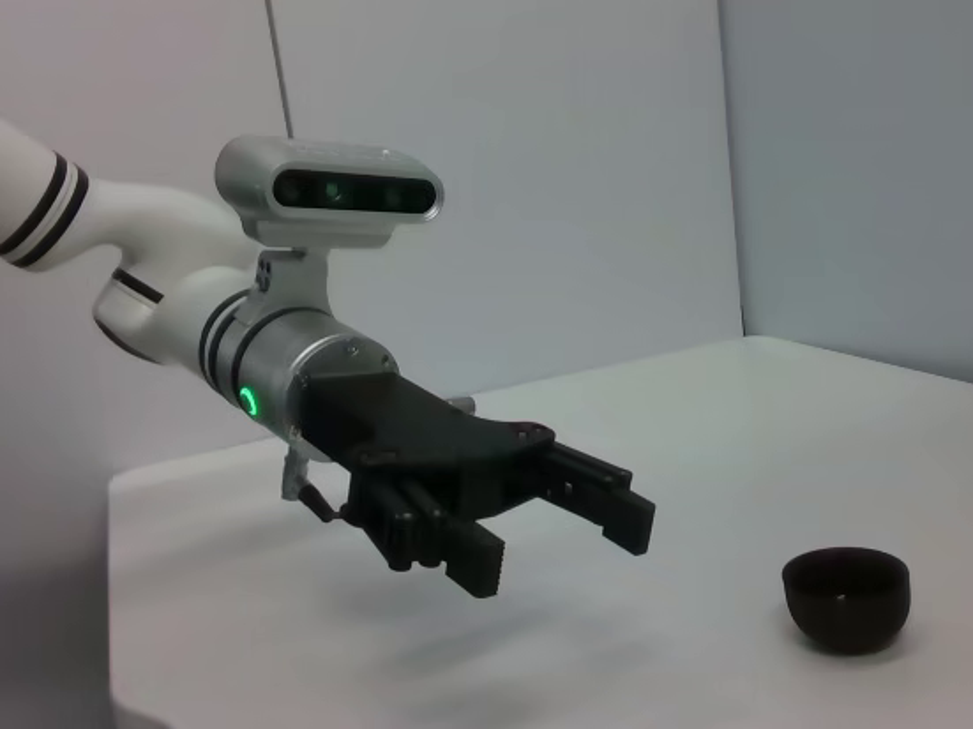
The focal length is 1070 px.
### What depth does the camera see the teacup at?
a) 66.2 centimeters
b) 46.0 centimeters
b

### How wide does the hand have to open to take the teacup?
a) 3.3 centimeters
b) 4.9 centimeters
b

